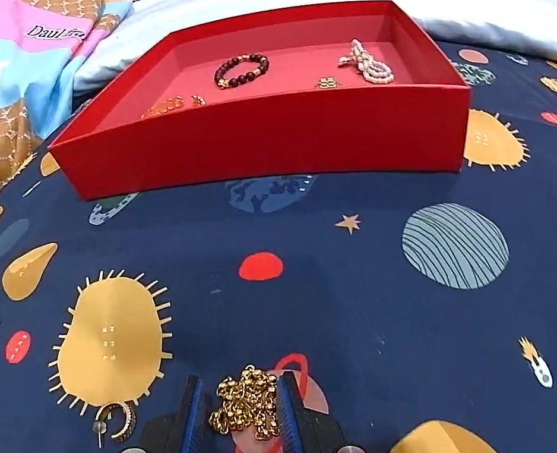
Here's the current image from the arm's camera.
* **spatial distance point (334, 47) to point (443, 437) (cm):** 35.2
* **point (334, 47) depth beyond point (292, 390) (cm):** 24.0
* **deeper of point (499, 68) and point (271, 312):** point (499, 68)
